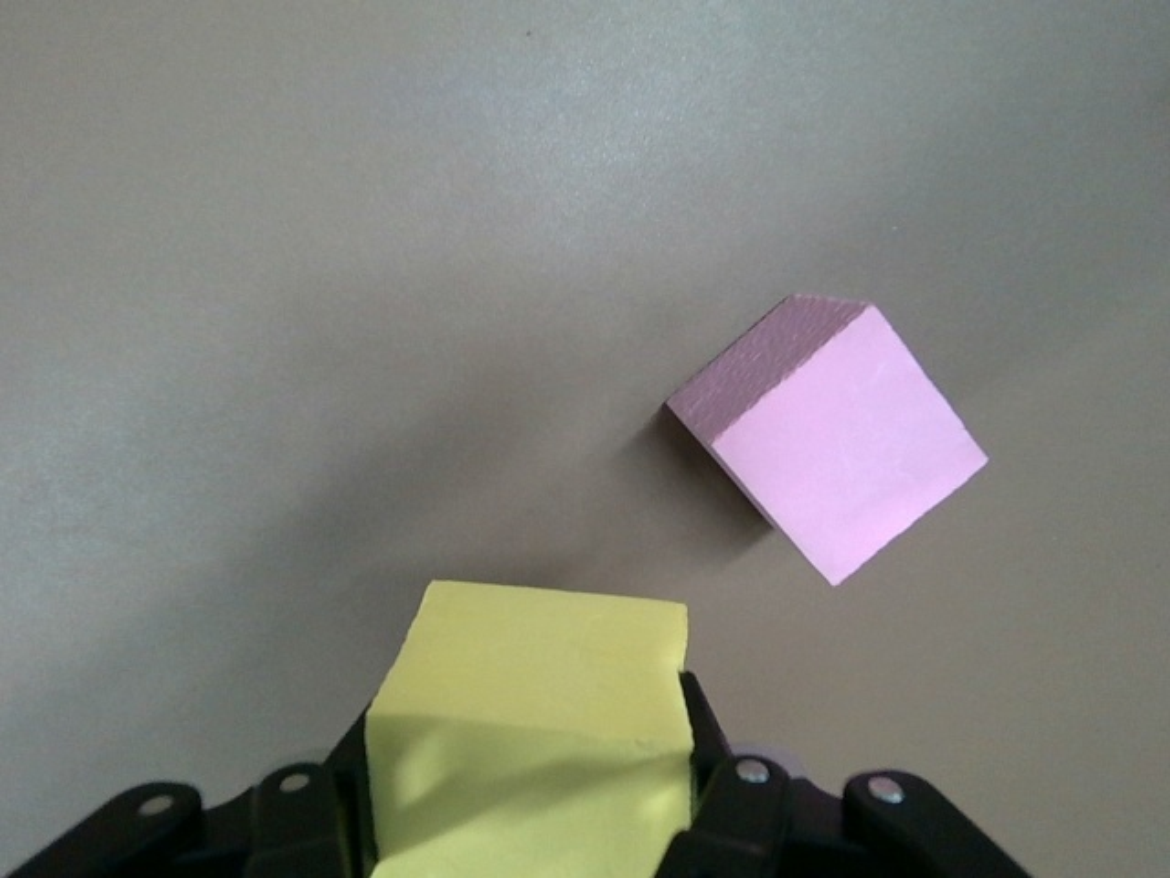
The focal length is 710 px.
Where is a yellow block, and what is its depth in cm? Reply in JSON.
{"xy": [531, 730], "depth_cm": 12.0}
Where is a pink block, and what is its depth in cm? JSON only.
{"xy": [823, 416], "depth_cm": 19.8}
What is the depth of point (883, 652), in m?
0.292
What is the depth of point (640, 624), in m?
0.158
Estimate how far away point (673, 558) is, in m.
0.270
